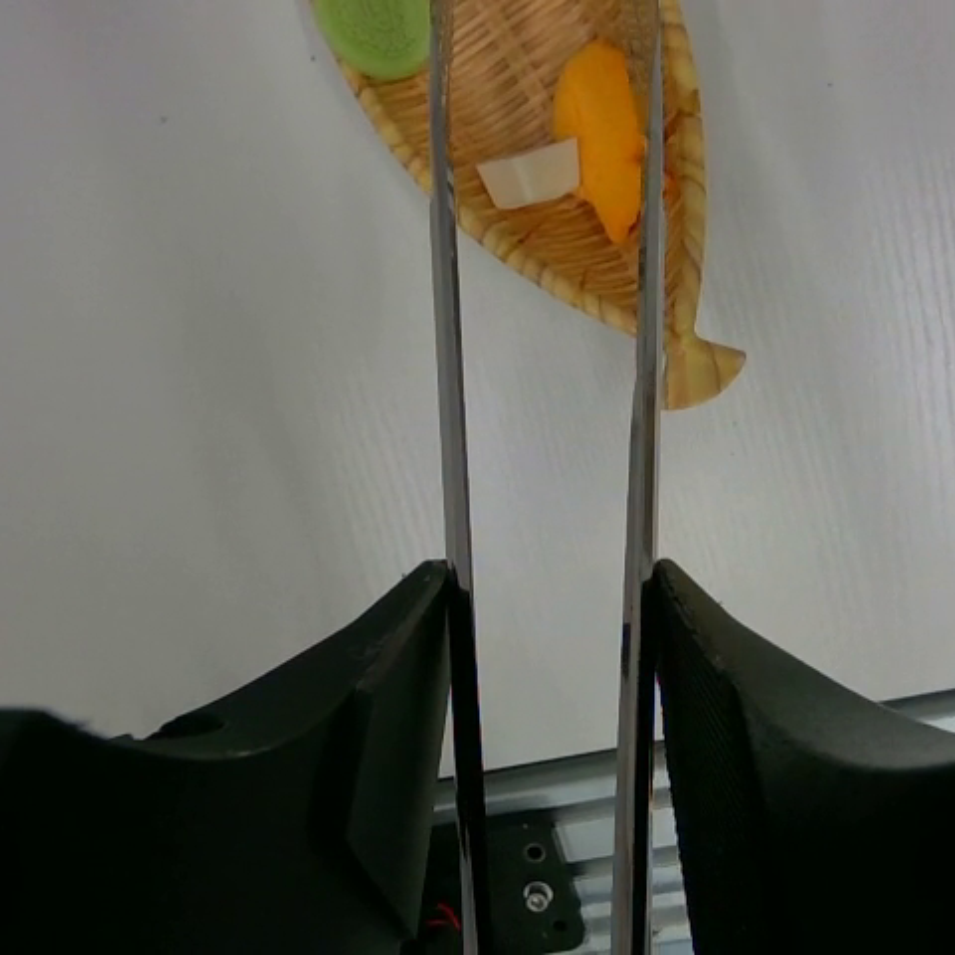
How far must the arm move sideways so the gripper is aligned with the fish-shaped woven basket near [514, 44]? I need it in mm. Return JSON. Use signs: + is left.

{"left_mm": 13}

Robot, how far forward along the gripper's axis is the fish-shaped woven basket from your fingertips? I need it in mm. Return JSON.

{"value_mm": 212}

